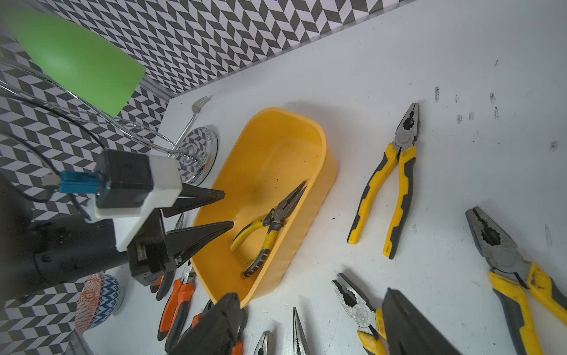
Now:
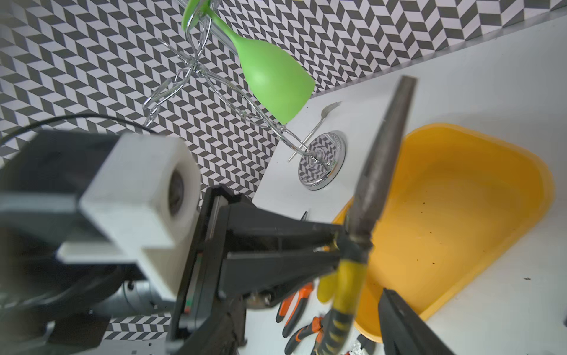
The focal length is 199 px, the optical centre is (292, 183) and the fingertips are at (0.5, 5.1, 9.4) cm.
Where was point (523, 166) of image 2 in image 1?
[318, 135]
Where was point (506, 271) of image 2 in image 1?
[324, 217]
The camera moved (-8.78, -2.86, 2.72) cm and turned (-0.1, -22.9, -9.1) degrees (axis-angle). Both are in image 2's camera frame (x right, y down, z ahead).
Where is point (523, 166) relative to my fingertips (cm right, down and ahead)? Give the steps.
Same point in image 1: (318, 135)
Lens distortion: small
Without the rotation = (318, 135) rotated by (0.1, 22.9, 9.1) degrees = (417, 140)
Shift in x = 417 − 523 = -106 px
Pixels from centre = 417 − 292 = 125 px
Depth = (focal length × move right − pixels from centre × move ahead) / shift = (199 × (-8.78) − 125 × 2.72) / (-106) = (-1747.22 − 340) / (-106) = -2087.22 / (-106) = 19.7 cm
Right of the camera ≈ 23.1 cm
Down from the camera ≈ -1.6 cm
From the fingertips = (right, down, depth) − fingertips = (23.1, -1.6, 19.7) − (0.5, 5.1, 9.4) = (22.6, -6.7, 10.3) cm
Between the fingers? no
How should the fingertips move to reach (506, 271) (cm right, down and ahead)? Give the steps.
Same point in image 1: (324, 217)
Lens distortion: small
Without the rotation = (324, 217) rotated by (0.1, 22.9, 9.1) degrees = (409, 234)
Shift in x = 409 − 506 = -97 px
Pixels from centre = 409 − 292 = 117 px
Depth = (focal length × move right − pixels from centre × move ahead) / shift = (199 × (-8.78) − 117 × 2.72) / (-97) = (-1747.22 − 318.24) / (-97) = -2065.46 / (-97) = 21.3 cm
Right of the camera ≈ 23.1 cm
Down from the camera ≈ 8.9 cm
From the fingertips = (right, down, depth) − fingertips = (23.1, 8.9, 21.3) − (0.5, 5.1, 9.4) = (22.6, 3.8, 11.9) cm
Between the fingers? no
